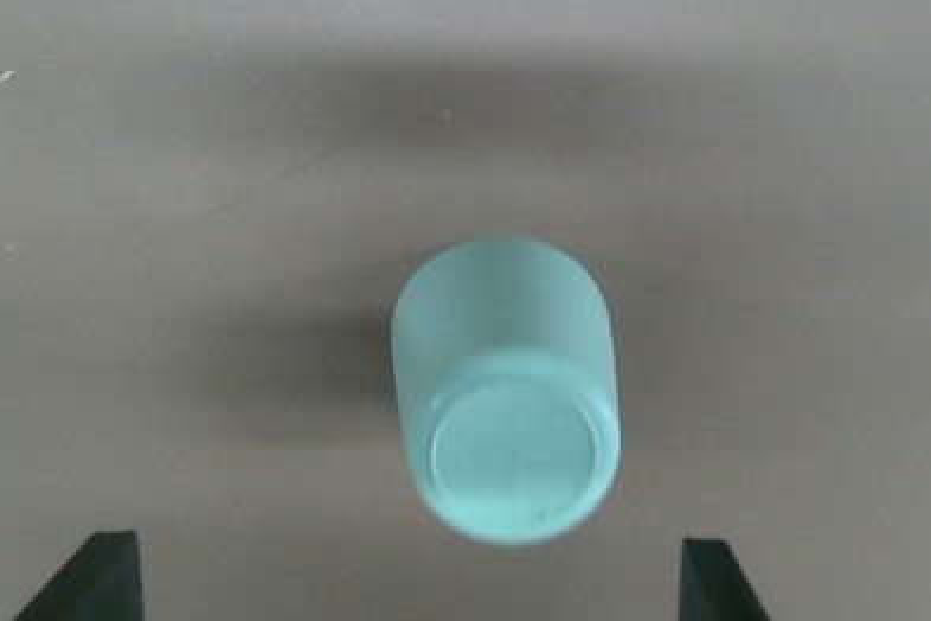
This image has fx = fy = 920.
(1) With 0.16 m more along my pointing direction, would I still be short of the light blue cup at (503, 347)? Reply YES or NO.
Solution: NO
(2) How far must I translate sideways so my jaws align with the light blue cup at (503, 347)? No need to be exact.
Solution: right 2 cm
